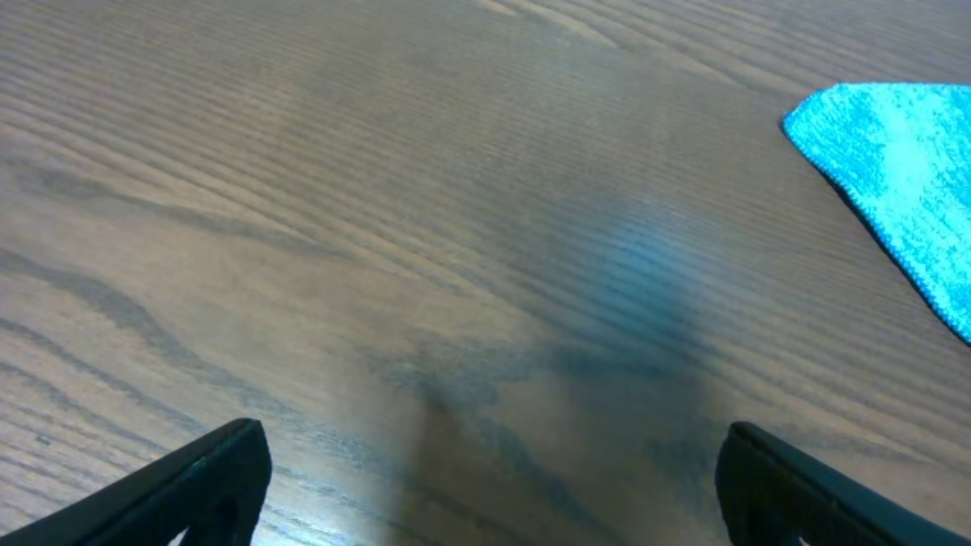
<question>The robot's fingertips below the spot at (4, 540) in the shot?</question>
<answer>no</answer>
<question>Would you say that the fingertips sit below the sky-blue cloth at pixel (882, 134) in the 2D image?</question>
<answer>yes</answer>
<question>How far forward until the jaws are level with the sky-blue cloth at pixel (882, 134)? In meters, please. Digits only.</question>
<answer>0.20</answer>
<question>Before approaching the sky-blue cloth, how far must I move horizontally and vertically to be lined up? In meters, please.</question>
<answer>right: 0.21, up: 0.02</answer>
